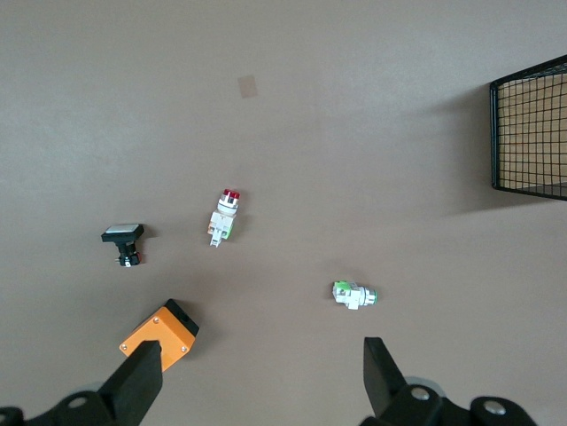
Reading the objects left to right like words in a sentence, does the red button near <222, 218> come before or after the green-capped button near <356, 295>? before
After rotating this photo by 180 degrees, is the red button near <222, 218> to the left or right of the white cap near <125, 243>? left
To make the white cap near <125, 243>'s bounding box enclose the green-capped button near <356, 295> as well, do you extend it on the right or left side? right
